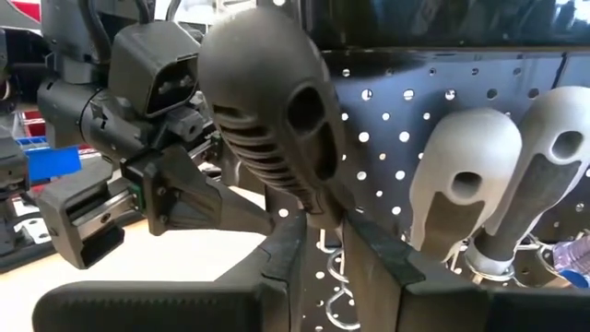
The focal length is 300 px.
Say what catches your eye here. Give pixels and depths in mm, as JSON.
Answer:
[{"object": "dark grey-handled screwdriver", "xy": [268, 102], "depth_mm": 73}]

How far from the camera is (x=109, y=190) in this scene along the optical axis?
0.170 m

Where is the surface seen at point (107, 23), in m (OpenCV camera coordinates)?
(-0.132, -0.100, 0.205)

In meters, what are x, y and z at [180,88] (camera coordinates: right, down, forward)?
(-0.076, -0.052, 0.195)

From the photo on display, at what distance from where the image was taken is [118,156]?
0.203m

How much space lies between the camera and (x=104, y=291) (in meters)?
0.034

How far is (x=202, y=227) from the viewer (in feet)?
0.640

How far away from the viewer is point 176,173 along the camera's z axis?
0.182 metres

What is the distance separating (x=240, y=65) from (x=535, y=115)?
0.391 ft

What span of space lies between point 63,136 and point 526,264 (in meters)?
0.330

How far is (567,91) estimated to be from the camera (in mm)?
112

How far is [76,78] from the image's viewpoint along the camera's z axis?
0.217m

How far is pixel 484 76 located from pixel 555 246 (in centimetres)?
10.5

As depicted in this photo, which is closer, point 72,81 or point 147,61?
point 147,61

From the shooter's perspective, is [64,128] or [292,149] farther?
[64,128]

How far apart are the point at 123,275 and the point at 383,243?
363 mm

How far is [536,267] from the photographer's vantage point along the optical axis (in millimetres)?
171
